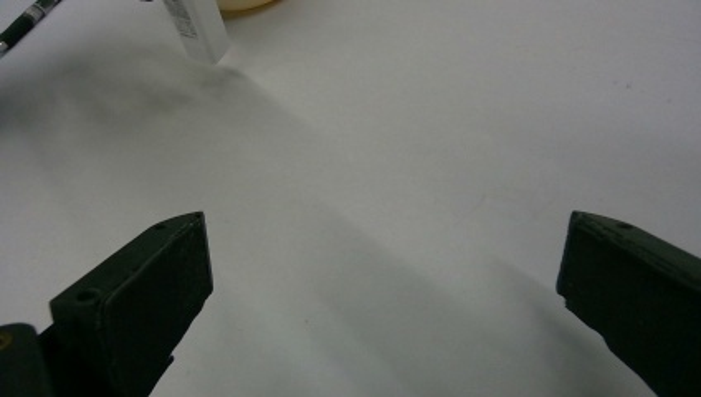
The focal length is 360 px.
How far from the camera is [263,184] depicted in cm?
16.5

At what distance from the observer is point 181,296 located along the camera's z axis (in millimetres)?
76

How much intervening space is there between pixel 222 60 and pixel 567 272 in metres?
0.23

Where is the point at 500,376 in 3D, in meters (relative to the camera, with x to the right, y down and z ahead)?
(0.043, 0.051, 0.102)

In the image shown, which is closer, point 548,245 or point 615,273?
point 615,273

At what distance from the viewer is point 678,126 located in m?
0.13

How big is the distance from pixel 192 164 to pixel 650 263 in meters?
0.18

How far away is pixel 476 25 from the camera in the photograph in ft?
0.63

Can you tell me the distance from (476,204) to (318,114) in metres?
0.09

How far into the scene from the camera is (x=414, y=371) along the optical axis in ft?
0.35

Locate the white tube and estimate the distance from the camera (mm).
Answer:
(197, 30), 211 mm

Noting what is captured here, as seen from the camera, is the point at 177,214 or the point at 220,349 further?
the point at 177,214

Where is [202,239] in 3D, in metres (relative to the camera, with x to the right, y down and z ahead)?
(-0.035, 0.010, 0.086)

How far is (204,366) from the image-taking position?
124 mm

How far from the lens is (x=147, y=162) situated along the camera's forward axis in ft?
0.64

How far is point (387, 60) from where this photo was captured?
0.637 ft

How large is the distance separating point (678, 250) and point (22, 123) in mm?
355

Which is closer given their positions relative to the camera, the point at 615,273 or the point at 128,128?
the point at 615,273
